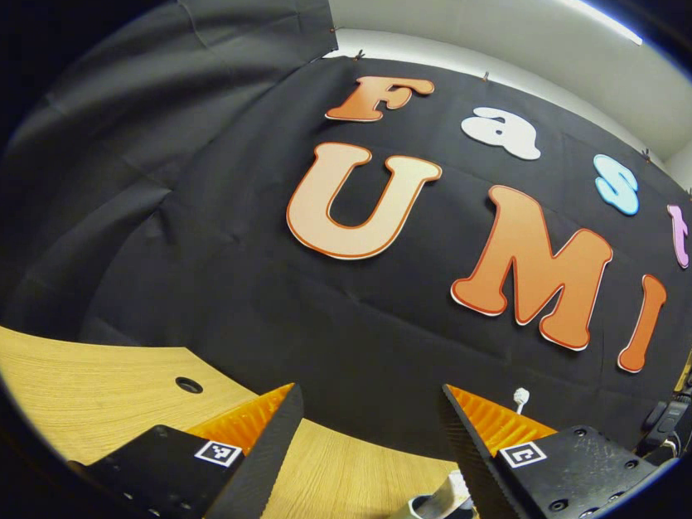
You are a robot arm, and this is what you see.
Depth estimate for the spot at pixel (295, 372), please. ~524 mm
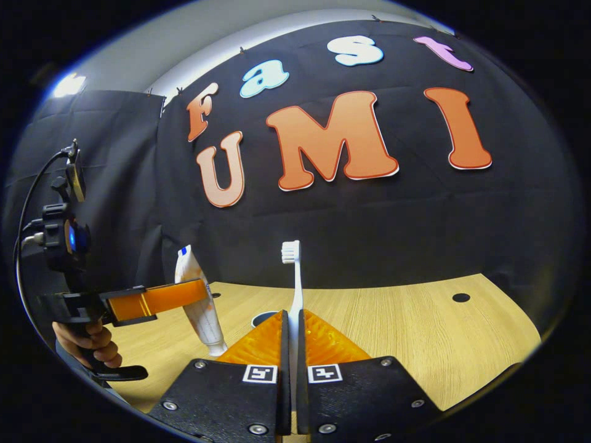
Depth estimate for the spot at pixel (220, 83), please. ~656 mm
